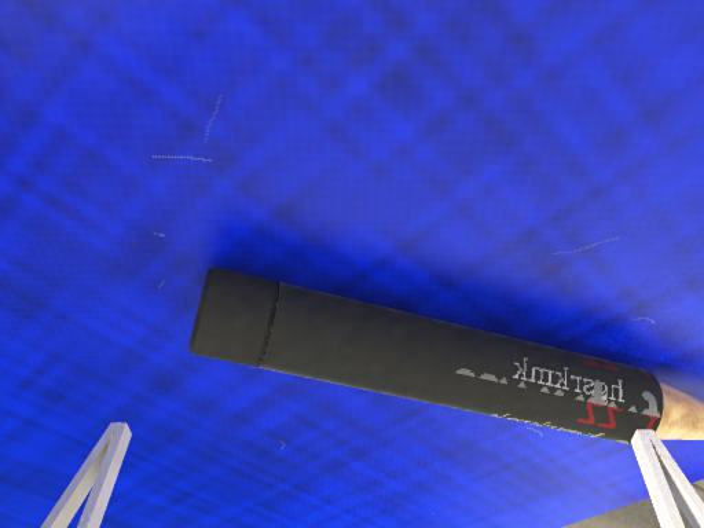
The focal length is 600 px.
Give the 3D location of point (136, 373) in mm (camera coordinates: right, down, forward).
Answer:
(-54, 27, 151)

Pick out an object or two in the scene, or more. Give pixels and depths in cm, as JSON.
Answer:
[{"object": "marker", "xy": [432, 360], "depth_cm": 12.2}]

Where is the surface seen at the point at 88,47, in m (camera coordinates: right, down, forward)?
(-0.041, -0.034, 0.094)

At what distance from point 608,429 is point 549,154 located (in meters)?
0.066

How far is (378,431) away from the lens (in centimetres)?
16.8

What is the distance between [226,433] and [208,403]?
0.015 metres

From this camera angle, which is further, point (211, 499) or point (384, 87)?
point (211, 499)

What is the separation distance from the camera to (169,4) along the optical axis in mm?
90

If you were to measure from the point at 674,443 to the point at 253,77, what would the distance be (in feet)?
0.502

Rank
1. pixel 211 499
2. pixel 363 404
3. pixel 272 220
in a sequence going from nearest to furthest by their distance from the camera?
pixel 272 220 < pixel 363 404 < pixel 211 499

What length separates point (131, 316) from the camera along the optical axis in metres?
0.136

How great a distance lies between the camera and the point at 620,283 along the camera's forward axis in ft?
0.421

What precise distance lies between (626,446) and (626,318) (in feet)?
0.185

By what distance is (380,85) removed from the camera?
0.322 feet

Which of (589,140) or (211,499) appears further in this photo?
(211,499)

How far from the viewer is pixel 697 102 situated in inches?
3.93

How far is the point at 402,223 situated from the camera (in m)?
0.118

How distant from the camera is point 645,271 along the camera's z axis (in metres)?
0.126
